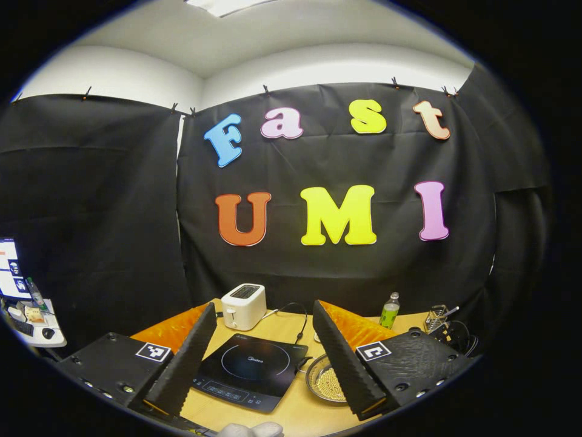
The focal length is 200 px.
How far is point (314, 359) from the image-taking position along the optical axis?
17.52 inches

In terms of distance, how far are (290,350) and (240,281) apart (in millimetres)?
542

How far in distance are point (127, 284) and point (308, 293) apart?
917mm

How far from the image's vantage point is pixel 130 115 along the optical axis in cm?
70.5

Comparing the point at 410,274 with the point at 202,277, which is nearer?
the point at 410,274

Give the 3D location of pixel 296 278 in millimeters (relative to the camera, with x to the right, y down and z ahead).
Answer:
(29, 317, 862)

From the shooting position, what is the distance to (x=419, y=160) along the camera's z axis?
73.5 centimetres

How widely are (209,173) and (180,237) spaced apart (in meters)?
0.465

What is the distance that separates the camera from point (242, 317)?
23.60 inches

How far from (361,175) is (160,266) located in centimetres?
114.9

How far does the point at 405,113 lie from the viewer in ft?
2.423

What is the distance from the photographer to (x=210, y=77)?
55.82 inches

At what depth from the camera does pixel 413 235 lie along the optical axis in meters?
0.742

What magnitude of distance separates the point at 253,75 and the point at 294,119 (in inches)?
36.80

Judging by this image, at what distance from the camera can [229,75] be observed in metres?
1.325

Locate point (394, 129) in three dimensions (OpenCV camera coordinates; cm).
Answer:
(52.5, -49.2, 76.8)

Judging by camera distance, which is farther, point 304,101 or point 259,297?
point 304,101

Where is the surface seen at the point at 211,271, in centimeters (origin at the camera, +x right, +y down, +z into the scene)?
(-42.8, 32.9, 96.4)

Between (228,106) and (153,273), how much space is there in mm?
1215

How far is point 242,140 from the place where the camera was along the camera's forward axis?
95.2cm
